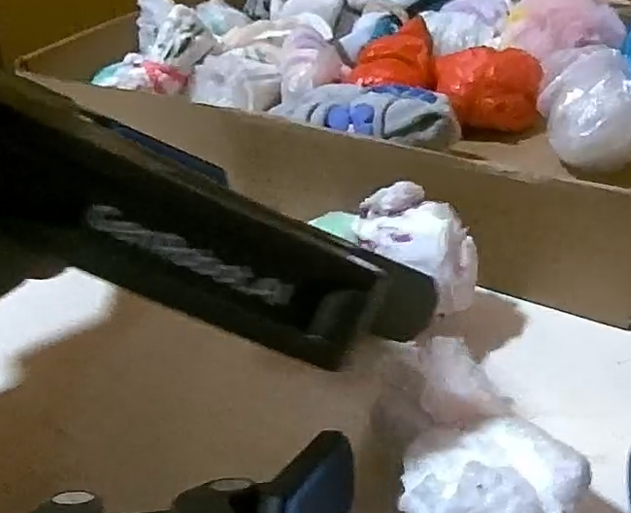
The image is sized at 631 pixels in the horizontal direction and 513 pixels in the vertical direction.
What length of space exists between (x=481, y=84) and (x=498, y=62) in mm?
12

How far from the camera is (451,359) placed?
14.4cm

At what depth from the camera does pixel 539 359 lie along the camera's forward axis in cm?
19.1

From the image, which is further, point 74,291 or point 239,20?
point 239,20

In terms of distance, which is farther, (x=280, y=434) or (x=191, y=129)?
(x=191, y=129)

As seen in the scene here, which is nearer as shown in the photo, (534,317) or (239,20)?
(534,317)

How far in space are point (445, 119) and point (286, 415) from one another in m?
0.117

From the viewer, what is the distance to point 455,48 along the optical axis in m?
0.329

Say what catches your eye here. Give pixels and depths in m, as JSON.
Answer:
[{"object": "box", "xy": [498, 200], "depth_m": 0.198}]

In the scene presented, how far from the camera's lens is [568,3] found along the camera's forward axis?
303 millimetres

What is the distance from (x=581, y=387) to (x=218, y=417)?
0.098 m

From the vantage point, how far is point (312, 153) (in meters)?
0.230

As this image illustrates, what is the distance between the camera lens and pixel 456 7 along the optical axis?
34.5 centimetres

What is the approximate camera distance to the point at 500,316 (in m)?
0.210

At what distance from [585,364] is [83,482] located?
0.141 meters

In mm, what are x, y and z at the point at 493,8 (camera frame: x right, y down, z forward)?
(84, -126, 340)

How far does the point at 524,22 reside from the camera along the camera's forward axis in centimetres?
31.2

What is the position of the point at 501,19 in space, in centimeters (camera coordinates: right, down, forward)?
(8.8, -11.8, 33.7)
